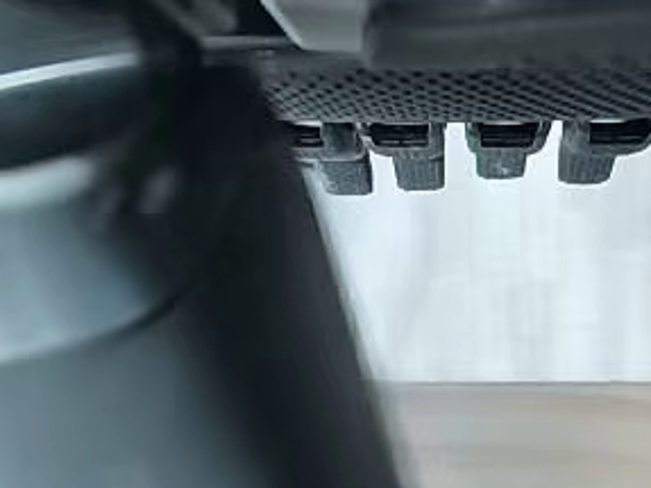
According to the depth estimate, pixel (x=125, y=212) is 5.1 centimetres from the camera.
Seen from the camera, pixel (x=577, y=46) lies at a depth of 6.0 centimetres.
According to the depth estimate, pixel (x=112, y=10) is 5.6 centimetres from the camera.
